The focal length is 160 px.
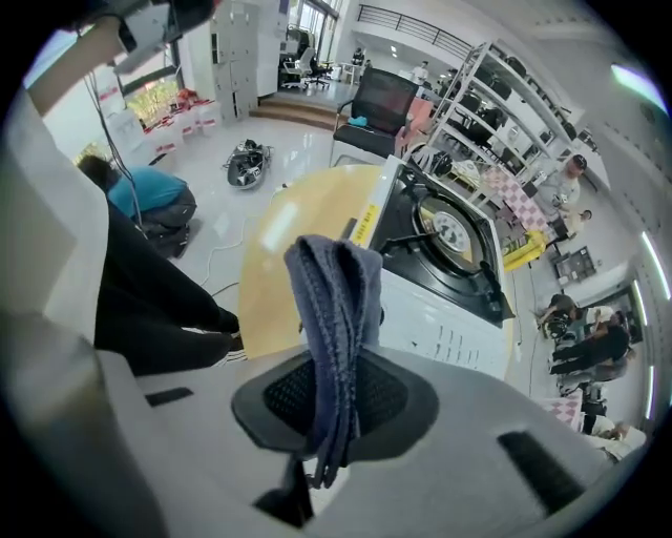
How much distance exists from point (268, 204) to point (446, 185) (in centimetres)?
233.6

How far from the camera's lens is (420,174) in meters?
0.228

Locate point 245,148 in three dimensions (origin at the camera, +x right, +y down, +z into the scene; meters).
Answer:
(-0.839, -1.061, 1.143)

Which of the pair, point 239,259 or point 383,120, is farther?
point 383,120

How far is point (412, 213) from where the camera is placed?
0.627 ft

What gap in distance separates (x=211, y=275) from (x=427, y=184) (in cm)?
113.7

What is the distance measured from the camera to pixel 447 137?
251.6cm

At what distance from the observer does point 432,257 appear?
17.4 centimetres

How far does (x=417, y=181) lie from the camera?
22.2cm

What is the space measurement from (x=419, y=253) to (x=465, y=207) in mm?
161

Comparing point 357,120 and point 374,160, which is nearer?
point 357,120

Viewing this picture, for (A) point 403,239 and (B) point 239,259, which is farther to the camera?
(B) point 239,259

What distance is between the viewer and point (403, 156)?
5.651 ft

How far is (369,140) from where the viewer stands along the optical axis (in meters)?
1.052

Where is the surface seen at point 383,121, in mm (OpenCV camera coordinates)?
(426, -1280, 1101)

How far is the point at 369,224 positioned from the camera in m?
0.172

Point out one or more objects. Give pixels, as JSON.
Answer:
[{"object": "portable stove", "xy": [446, 330]}, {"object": "blue cloth", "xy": [337, 298]}]

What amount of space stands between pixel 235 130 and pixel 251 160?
3.656 feet
